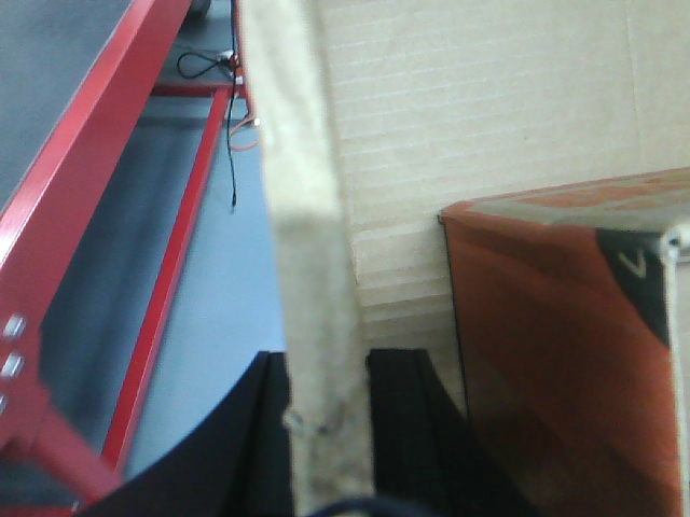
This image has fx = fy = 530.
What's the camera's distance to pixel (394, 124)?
243 mm.

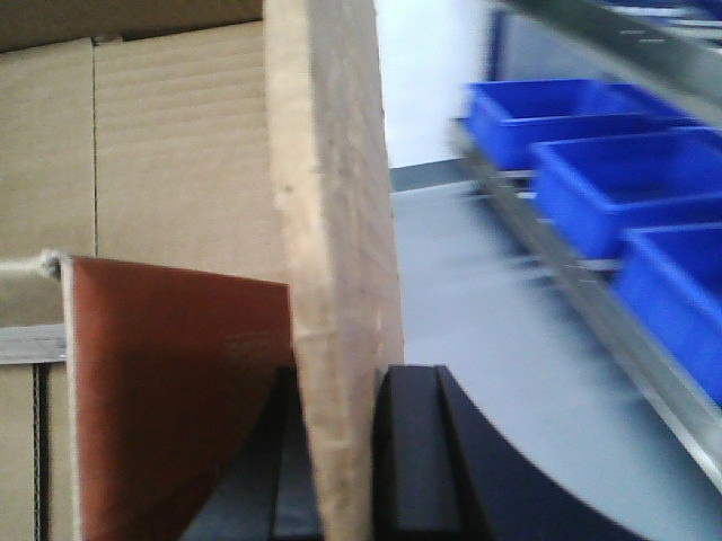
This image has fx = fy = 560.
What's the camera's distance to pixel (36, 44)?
314 mm.

